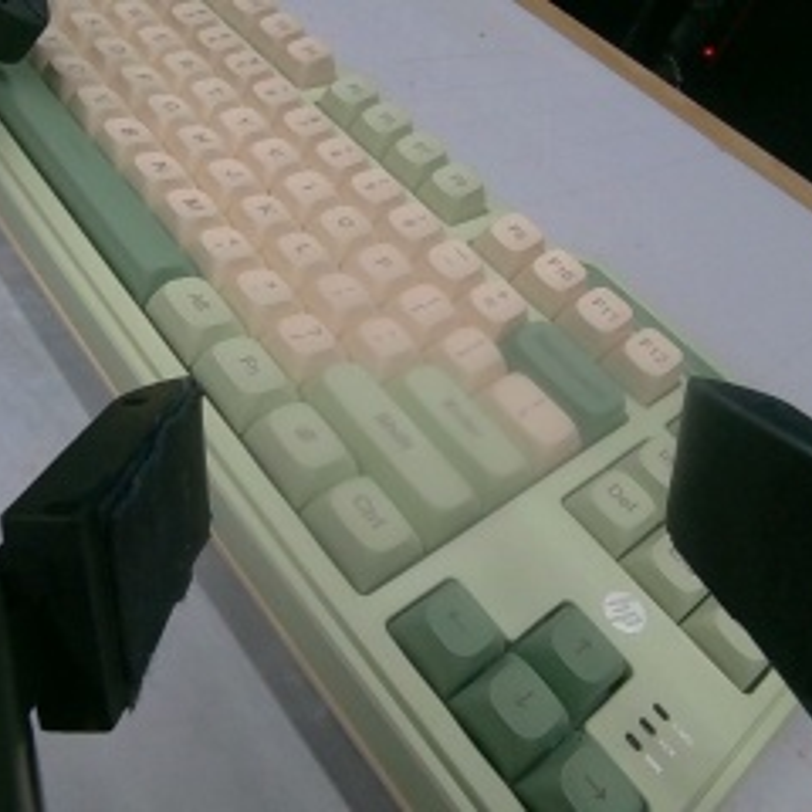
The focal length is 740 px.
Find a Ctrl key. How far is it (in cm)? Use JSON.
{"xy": [353, 519], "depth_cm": 15.6}
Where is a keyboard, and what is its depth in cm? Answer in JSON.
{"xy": [275, 252], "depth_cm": 20.6}
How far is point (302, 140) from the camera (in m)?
0.243
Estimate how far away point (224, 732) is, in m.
0.148
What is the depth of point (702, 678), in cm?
15.8
